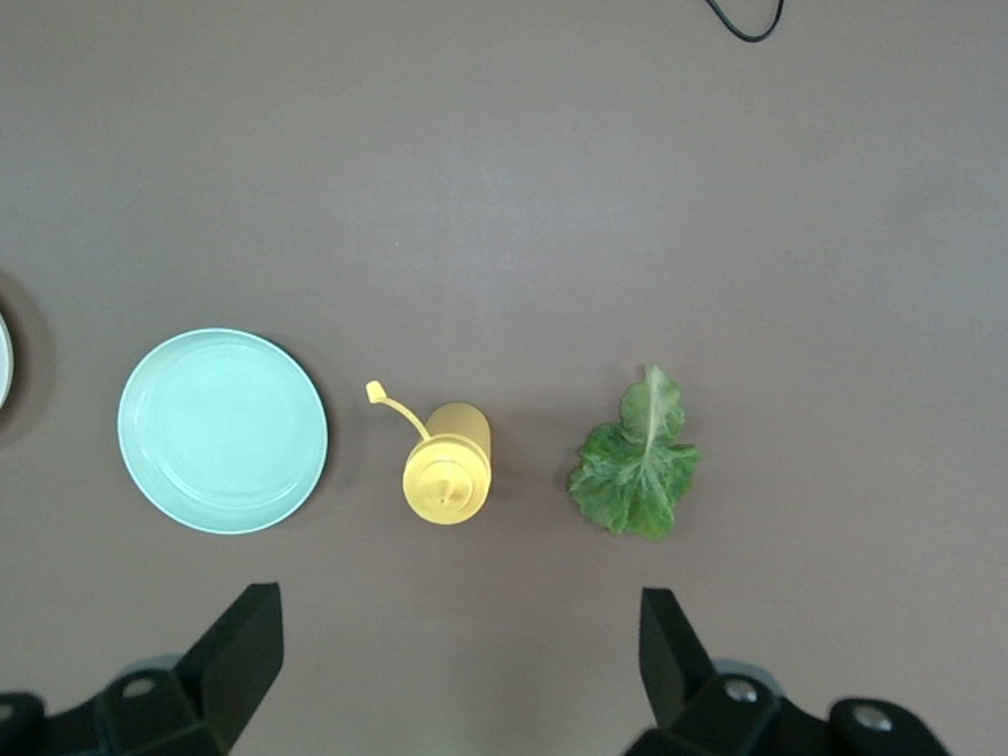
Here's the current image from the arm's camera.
* **the leaf at (632, 476) end-to-end length:** 154 mm
* **Euclidean the leaf at (632, 476)–the yellow squeeze bottle at (446, 476):** 220 mm
* **width of the leaf at (632, 476) in scene:** 106 mm
* **the mint-green plate_width:** 198 mm
